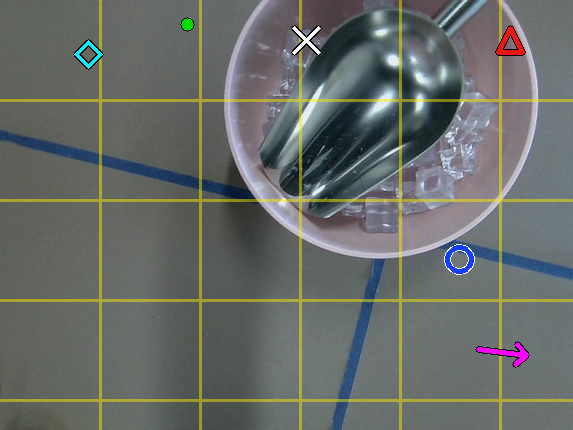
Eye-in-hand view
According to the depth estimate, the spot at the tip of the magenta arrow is 365 mm from the camera.
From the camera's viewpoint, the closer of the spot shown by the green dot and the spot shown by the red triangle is the spot shown by the red triangle.
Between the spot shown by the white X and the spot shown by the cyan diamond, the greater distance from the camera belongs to the spot shown by the cyan diamond.
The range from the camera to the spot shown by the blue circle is 363 mm.
